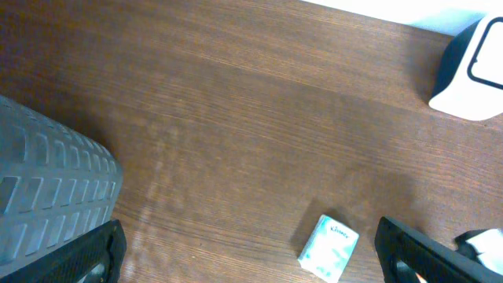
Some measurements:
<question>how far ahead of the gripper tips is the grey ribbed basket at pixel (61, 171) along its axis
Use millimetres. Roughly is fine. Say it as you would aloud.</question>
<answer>one hundred eighteen millimetres</answer>
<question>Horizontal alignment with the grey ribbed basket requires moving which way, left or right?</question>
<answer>left</answer>
